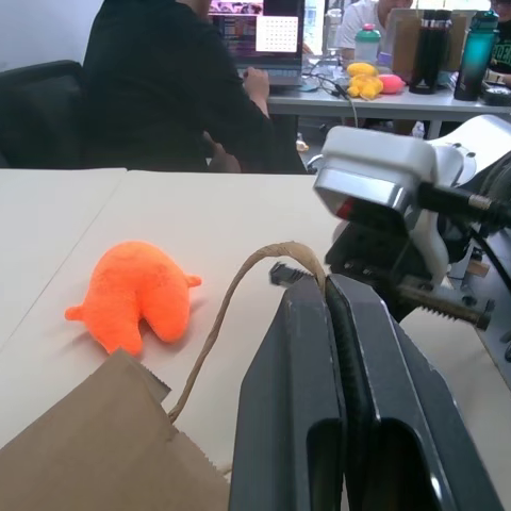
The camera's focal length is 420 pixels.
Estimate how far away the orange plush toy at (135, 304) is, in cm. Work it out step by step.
Real size ≈ 9.4 cm
Endpoints: (105, 347), (169, 258)
Apparent size = √((169 - 105)² + (347 - 258)²) = 110 px
Depth = focal length · real size / apparent size = 420 · 9.4 / 110 = 35.9 cm
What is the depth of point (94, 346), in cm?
35.9
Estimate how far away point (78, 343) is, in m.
0.362
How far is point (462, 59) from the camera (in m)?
1.061
